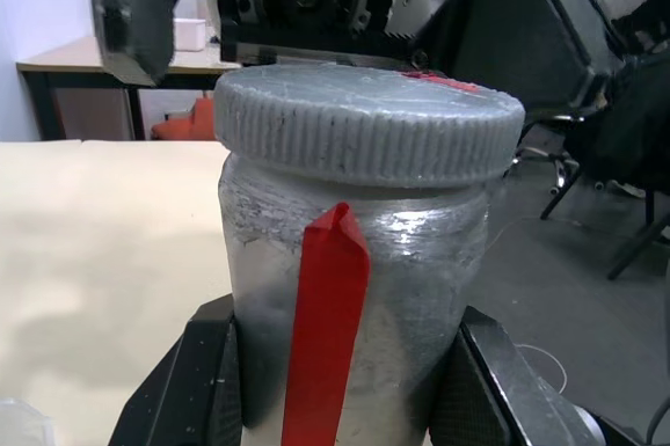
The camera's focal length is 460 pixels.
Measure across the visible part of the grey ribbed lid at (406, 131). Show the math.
True size ≈ 4.5 cm
Edge pixels: (214, 104), (515, 147)
Size in the image = √((515 − 214)² + (147 − 104)²) = 304 px
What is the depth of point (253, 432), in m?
0.085
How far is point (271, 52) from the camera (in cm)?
12.6
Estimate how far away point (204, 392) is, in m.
0.063
